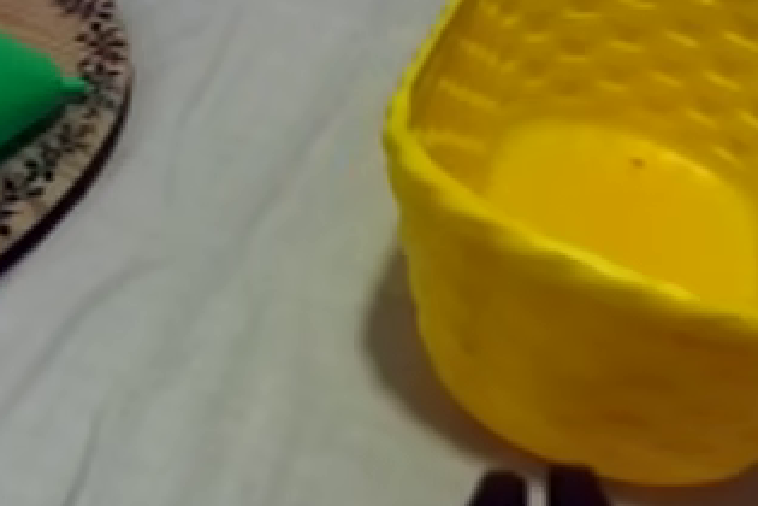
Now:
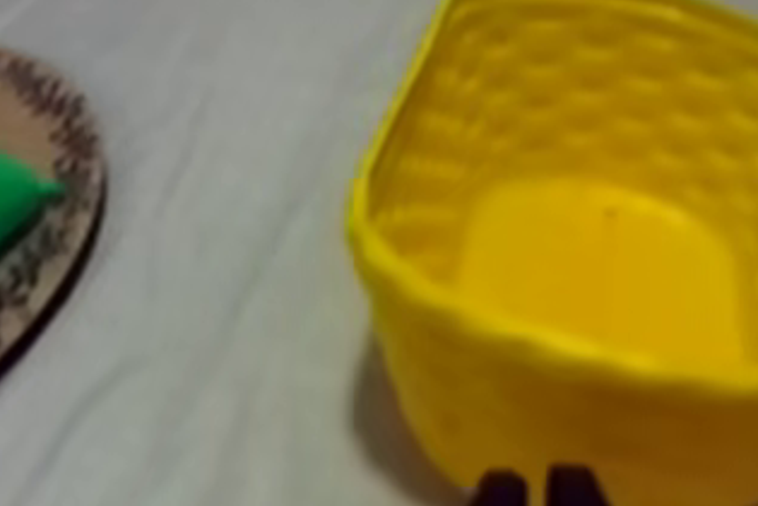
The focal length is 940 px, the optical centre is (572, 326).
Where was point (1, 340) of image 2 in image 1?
[12, 231]
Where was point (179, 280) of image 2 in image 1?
[198, 188]
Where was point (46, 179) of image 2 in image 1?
[71, 78]
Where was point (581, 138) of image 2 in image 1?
[614, 85]
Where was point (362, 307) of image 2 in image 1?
[390, 219]
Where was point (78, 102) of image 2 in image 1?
[107, 7]
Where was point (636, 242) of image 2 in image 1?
[661, 193]
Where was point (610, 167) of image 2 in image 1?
[640, 117]
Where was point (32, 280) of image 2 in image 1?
[48, 175]
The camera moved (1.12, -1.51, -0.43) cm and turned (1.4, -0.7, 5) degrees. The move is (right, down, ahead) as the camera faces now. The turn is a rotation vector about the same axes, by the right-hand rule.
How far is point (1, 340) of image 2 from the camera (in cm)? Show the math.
In image 1: (12, 231)
Lens distortion: too large to triangulate
Estimated depth: about 30.6 cm
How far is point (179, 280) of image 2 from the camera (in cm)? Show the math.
In image 1: (198, 188)
Lens distortion: too large to triangulate
Estimated depth: about 35.9 cm
